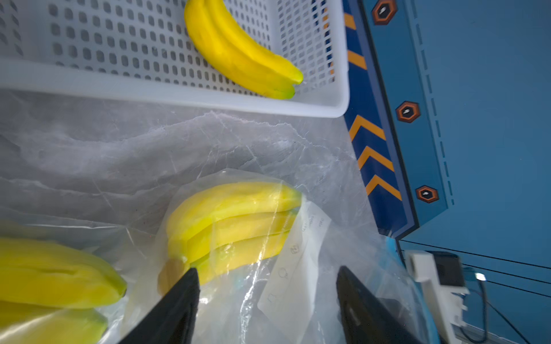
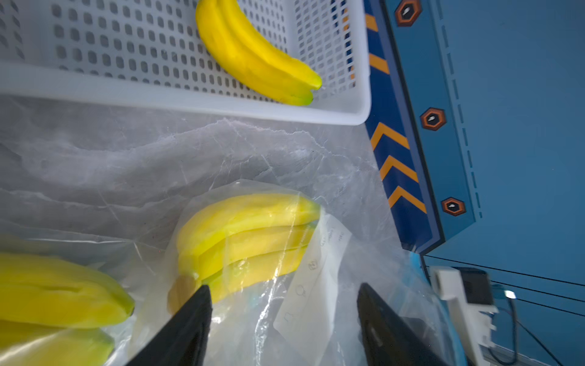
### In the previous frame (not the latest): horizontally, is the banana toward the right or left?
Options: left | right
left

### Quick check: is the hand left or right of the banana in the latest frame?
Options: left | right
right

